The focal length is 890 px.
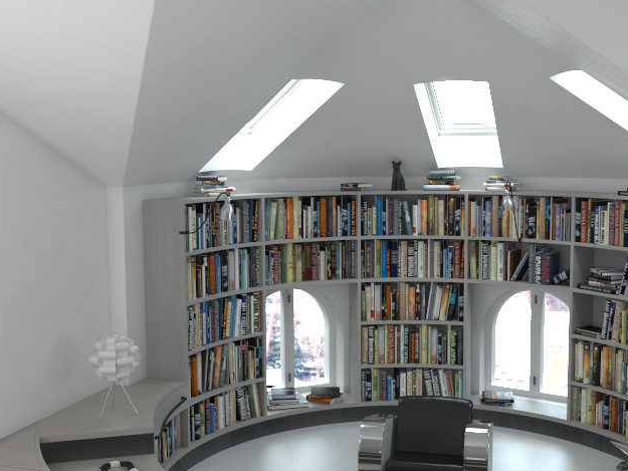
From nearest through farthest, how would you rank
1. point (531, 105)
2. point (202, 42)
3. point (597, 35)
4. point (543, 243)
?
1. point (597, 35)
2. point (202, 42)
3. point (531, 105)
4. point (543, 243)

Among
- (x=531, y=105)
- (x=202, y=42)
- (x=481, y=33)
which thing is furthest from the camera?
(x=531, y=105)

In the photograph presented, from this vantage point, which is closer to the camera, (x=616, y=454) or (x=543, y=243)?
(x=616, y=454)

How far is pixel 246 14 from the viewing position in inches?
184

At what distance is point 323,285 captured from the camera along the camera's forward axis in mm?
8104

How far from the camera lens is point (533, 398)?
26.3 ft

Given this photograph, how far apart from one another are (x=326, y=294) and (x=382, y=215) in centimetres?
91

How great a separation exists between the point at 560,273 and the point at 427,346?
4.85 feet

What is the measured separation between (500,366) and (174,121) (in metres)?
25.7

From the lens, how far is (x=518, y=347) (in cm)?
2985

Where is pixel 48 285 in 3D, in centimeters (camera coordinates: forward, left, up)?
(584, 174, -33)

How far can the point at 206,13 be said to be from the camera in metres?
4.36

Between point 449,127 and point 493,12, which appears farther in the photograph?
point 449,127

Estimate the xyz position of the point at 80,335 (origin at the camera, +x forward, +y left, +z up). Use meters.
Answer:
(6.21, 1.62, -0.70)

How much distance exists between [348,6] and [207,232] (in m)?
2.26

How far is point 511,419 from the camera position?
7.70m

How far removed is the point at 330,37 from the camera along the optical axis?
592cm

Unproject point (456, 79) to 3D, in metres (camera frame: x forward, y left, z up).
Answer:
(6.76, -1.08, 1.18)

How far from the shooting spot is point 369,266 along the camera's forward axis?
790 cm

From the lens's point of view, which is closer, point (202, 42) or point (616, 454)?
point (202, 42)

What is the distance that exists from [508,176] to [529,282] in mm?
923

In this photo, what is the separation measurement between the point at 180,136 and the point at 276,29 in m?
1.26

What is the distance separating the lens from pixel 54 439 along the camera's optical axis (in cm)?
547
